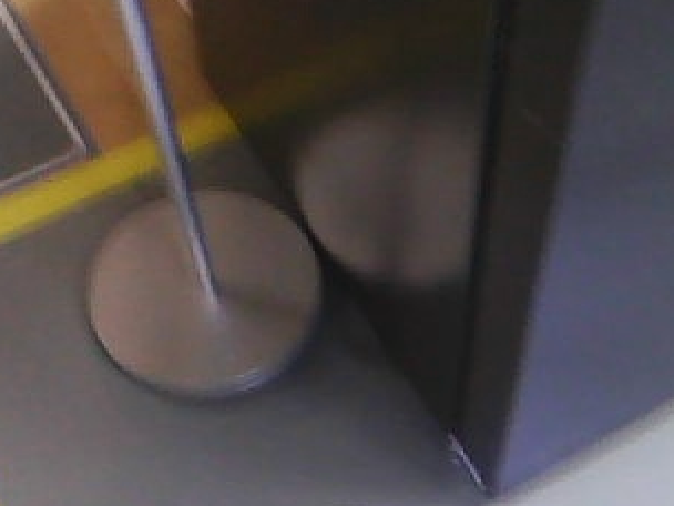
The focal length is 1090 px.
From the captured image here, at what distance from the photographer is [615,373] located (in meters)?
0.997

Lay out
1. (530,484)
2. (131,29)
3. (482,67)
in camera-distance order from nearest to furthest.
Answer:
(482,67), (131,29), (530,484)

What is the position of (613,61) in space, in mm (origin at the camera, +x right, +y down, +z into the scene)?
(153, -106, 619)

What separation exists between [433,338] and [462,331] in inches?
3.42

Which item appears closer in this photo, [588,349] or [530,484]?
[588,349]

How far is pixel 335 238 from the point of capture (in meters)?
1.206

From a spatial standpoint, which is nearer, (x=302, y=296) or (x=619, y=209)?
(x=619, y=209)

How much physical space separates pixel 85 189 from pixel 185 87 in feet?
0.641

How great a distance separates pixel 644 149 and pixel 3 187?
893 millimetres

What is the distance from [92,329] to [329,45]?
49.5cm

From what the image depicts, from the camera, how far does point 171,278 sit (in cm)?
124.5

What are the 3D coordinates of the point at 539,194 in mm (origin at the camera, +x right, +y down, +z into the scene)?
(131, -37, 714)

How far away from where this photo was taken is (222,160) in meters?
1.371

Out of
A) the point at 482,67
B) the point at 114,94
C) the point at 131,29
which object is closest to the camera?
the point at 482,67

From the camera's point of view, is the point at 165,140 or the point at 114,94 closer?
the point at 165,140

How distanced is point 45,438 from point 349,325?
0.358 m

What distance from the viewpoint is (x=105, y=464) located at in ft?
3.787

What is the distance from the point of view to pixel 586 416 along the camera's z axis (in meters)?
1.044

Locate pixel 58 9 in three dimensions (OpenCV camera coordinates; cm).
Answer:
(-38.6, -33.5, 151.4)

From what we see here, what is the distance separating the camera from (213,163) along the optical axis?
137.2cm

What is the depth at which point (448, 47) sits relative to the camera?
2.379 feet

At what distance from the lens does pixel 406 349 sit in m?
1.143

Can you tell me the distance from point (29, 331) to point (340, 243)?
0.375 meters
